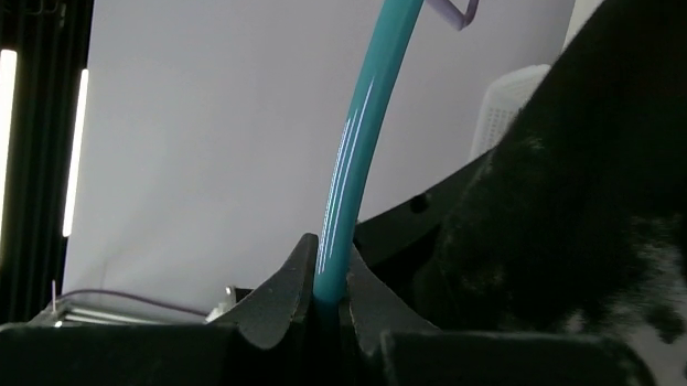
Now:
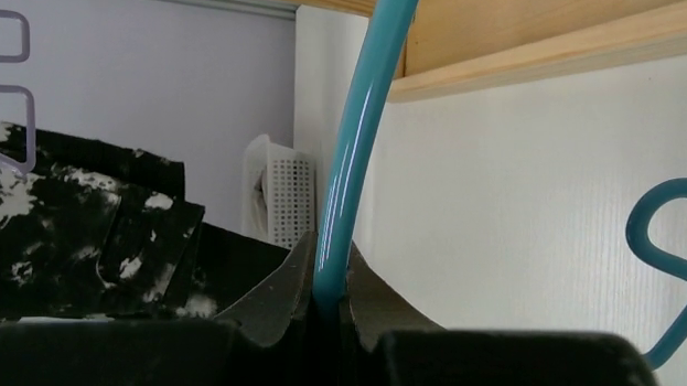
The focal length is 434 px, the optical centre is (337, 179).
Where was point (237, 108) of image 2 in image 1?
[490, 34]
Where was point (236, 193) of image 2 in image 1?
[466, 129]
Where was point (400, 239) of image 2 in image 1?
out of view
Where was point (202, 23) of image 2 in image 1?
out of view
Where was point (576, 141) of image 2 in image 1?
out of view
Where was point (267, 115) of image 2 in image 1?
[521, 47]
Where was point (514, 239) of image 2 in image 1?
out of view
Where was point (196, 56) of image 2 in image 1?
out of view
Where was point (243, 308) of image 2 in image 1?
on the gripper
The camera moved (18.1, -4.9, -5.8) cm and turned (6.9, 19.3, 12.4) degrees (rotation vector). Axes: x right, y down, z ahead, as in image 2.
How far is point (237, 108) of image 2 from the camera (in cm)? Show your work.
Same point in image 1: (490, 34)
Lens distortion: small
Without the rotation = (490, 34) rotated by (-6.9, -19.3, -12.4) degrees = (310, 84)
Shift in x = 310 − 237 = 73 px
Pixels from centre = 310 − 337 = -27 px
Depth = (focal length × move right − pixels from centre × move ahead) ÷ shift = (434 × 18.1 − (-27) × (-5.8)) ÷ 73 = (7855.4 − 156.6) ÷ 73 = 7698.8 ÷ 73 = 105.5 cm
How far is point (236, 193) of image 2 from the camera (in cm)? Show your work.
Same point in image 1: (466, 129)
Lens distortion: small
Without the rotation = (466, 129) rotated by (-6.9, -19.3, -12.4) degrees = (309, 173)
Shift in x = 309 − 236 = 73 px
Pixels from centre = 309 − 337 = -28 px
Depth = (focal length × move right − pixels from centre × move ahead) ÷ shift = (434 × 18.1 − (-28) × (-5.8)) ÷ 73 = (7855.4 − 162.4) ÷ 73 = 7693 ÷ 73 = 105.4 cm
